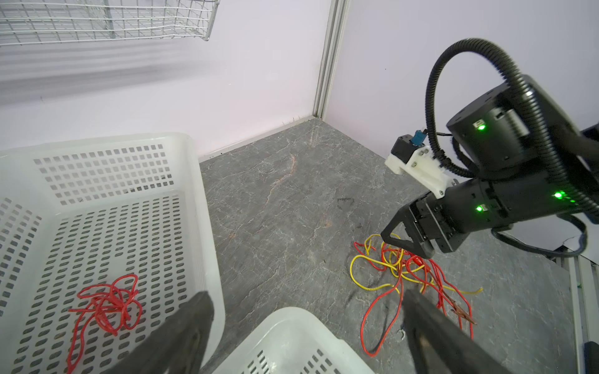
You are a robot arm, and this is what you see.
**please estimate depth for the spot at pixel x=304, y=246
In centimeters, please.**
37.9 centimeters from the camera.

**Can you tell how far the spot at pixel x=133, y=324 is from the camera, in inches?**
I'd say 10.2 inches.

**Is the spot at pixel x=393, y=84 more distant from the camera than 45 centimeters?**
yes

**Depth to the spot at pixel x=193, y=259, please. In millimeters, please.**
Its depth is about 311 millimeters.

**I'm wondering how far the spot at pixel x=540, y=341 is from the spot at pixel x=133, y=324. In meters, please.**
I'd say 0.584 meters.

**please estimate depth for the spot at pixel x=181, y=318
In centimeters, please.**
The spot at pixel x=181, y=318 sits about 7.5 centimeters away.

